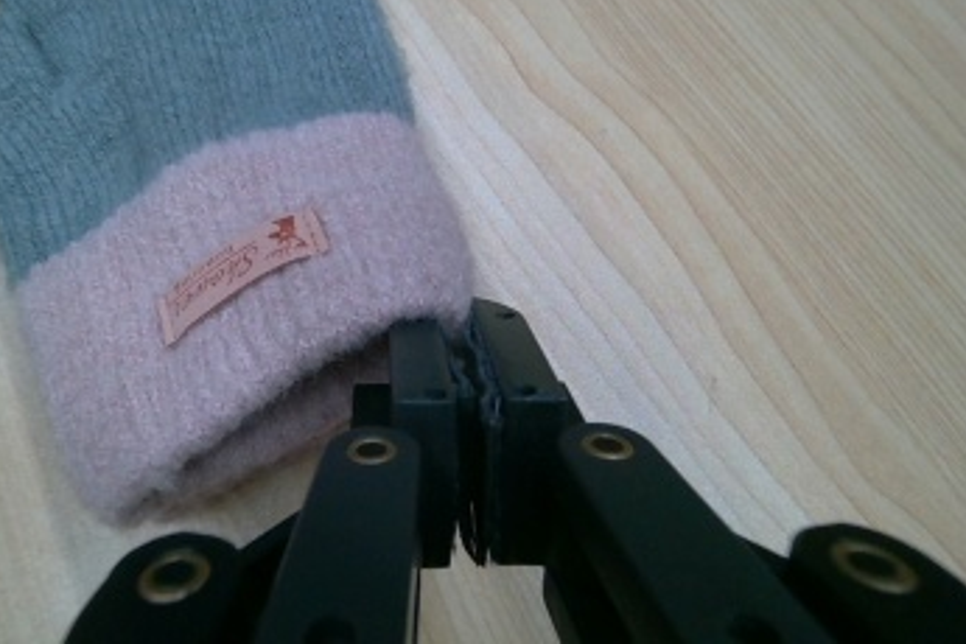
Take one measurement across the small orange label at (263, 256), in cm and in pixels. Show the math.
Real size ≈ 3.0 cm
Edge pixels: (160, 319), (320, 222)
Size in the image = √((320 - 160)² + (319 - 222)²) = 187 px
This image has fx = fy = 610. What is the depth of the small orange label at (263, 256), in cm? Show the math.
Distance from the camera = focal length · real size / size in the image = 610 · 3.0 / 187 = 9.8 cm
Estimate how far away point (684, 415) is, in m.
0.150
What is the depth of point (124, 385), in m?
0.097
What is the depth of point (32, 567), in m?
0.124
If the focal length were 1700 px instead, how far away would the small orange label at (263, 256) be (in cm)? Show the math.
Distance from the camera = focal length · real size / size in the image = 1700 · 3.0 / 187 = 27.3 cm
